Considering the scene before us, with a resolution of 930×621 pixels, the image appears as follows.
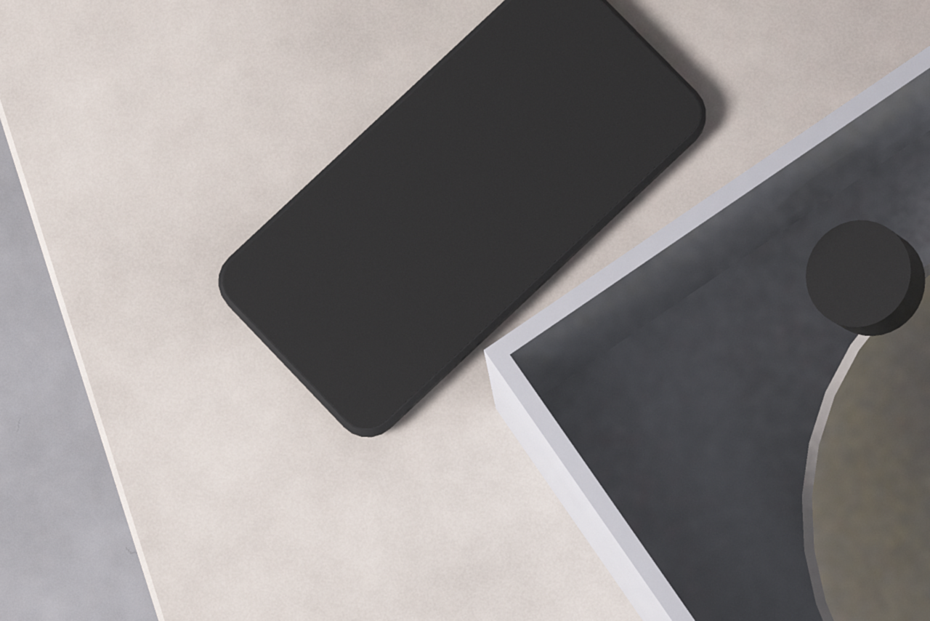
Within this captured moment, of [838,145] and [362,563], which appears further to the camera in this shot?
[362,563]

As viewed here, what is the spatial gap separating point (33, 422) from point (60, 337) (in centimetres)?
5.1

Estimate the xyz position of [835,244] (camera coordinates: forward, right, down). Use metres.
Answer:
(1.160, 0.112, -0.020)

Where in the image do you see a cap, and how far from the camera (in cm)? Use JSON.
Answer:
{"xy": [865, 278], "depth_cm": 115.5}

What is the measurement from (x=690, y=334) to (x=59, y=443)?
0.97 meters

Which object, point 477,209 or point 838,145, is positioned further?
point 477,209

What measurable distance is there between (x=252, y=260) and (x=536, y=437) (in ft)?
0.46

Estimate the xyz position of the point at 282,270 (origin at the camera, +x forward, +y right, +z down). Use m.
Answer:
(1.242, -0.059, -0.013)

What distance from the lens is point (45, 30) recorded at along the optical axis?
1.27 m

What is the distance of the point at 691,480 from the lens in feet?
4.04

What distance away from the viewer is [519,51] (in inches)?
49.26

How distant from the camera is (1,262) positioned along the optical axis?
217.9 cm

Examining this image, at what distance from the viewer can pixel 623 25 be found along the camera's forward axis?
1251 millimetres

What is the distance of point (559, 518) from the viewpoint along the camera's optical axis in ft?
4.05

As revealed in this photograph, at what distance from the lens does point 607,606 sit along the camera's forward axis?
4.030 ft

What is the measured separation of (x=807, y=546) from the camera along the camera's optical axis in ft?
3.81

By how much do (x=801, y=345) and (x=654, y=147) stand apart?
0.261 ft
